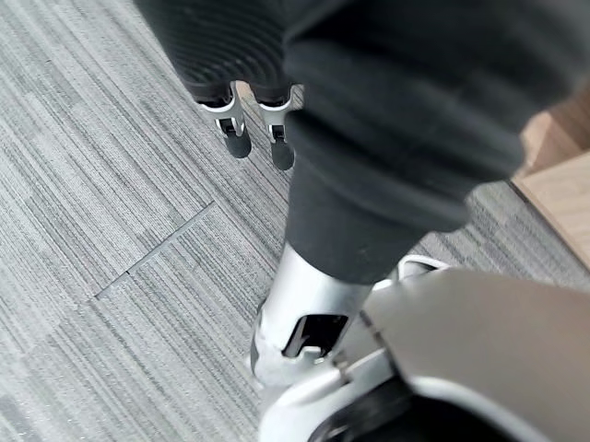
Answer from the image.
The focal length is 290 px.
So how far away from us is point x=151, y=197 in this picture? 61.3 centimeters
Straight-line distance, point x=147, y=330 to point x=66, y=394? 19.7 centimeters
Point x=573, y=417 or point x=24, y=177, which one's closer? Point x=573, y=417
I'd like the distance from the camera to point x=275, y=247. 60.5 centimeters
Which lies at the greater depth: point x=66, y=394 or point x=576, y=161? Point x=66, y=394
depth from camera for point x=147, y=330 58.3 centimeters
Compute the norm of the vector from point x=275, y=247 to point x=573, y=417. 54.2 centimeters
